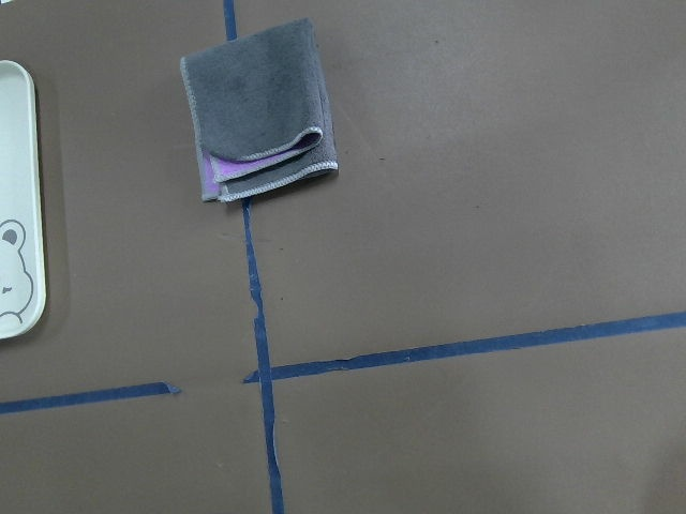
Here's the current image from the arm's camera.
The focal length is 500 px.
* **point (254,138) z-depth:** 40.8 centimeters
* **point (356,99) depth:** 40.8 centimeters
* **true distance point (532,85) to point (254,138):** 22.2 centimeters
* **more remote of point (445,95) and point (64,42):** point (64,42)
